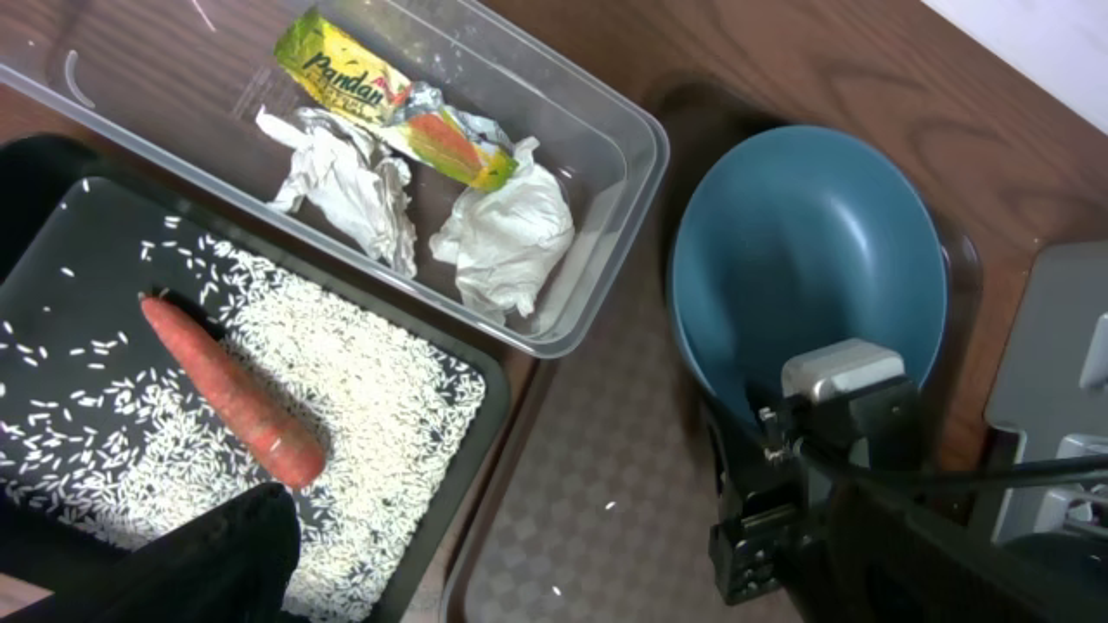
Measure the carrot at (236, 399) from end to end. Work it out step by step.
Real size: about 12.8 cm
Edge pixels: (141, 304), (315, 478)
Size in pixels = sqrt((315 - 141)^2 + (478 - 304)^2) = 246 px
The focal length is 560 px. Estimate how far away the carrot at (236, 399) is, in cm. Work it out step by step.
Distance from the camera = focal length * real size / size in pixels = 560 * 12.8 / 246 = 29.1 cm
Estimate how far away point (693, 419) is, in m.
0.379
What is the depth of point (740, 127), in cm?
39.9
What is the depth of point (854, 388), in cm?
21.7
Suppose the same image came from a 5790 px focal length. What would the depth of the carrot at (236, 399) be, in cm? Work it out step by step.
Distance from the camera = focal length * real size / size in pixels = 5790 * 12.8 / 246 = 301.3 cm
